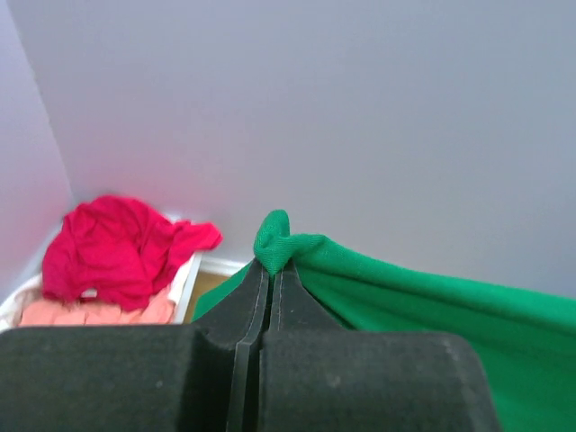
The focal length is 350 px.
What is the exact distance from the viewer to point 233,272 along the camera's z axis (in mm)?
788

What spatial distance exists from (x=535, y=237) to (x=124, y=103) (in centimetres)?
79.4

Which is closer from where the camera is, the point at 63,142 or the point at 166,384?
the point at 166,384

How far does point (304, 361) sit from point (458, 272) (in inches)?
33.24

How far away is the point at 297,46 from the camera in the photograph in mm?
475

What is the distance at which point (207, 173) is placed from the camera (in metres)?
0.634

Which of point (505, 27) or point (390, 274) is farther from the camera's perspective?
point (505, 27)

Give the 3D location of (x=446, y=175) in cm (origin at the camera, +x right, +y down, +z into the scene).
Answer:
(27.0, -7.8, 60.5)

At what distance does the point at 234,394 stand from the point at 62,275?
644 millimetres

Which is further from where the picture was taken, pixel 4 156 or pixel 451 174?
pixel 451 174

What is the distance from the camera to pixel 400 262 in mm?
771

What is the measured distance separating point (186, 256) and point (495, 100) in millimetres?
569

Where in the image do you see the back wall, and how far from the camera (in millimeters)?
(360,108), 532 millimeters

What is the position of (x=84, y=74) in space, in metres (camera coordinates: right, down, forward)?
(-0.305, -0.216, 0.515)

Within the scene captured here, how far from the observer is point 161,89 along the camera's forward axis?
52.6cm

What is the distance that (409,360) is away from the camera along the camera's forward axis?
0.032 meters

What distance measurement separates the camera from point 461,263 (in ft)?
2.500

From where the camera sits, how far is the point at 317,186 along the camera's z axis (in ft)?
2.100
